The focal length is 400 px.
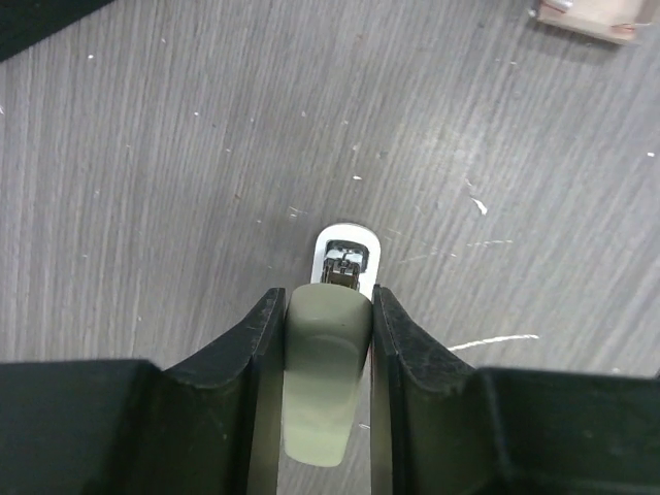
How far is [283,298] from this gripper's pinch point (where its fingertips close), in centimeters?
2.3

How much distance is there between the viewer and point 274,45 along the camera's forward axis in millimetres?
171

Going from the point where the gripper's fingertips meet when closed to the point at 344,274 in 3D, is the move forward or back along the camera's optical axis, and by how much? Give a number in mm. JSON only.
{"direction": "forward", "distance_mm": 23}

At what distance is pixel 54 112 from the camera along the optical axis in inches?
7.43

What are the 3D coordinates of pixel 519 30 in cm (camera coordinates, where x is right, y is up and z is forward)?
(7.6, 8.8, 16.1)

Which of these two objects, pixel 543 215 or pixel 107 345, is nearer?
pixel 543 215

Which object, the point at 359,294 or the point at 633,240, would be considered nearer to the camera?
the point at 359,294

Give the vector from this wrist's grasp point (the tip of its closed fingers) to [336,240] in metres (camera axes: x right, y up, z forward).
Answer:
(0.005, 0.021, 0.035)

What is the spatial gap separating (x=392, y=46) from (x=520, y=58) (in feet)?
0.17

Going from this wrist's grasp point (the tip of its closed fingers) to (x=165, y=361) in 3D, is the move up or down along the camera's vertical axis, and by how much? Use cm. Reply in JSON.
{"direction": "down", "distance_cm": 4.5}

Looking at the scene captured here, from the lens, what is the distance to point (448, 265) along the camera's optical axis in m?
0.19

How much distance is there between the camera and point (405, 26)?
165 mm

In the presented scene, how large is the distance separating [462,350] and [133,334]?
175mm

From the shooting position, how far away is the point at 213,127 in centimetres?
18.4

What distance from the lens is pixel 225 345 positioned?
8.6 centimetres

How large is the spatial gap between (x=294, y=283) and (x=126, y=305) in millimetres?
93

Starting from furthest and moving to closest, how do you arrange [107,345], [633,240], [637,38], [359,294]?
[107,345], [633,240], [637,38], [359,294]

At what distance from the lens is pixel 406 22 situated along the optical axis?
6.46 inches

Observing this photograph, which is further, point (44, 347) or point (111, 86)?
point (44, 347)

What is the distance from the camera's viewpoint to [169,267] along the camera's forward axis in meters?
0.21

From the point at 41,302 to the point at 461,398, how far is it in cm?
25.2

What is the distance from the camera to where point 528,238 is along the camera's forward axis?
18.5 centimetres

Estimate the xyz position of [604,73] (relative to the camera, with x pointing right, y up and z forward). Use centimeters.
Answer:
(11.2, 7.1, 16.3)

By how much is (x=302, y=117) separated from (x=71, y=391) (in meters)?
0.16

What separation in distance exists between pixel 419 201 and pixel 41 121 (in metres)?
0.18

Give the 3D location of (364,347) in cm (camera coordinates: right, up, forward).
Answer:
(0.8, -2.2, 8.9)

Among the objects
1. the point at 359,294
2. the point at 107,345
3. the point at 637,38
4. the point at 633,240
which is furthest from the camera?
the point at 107,345
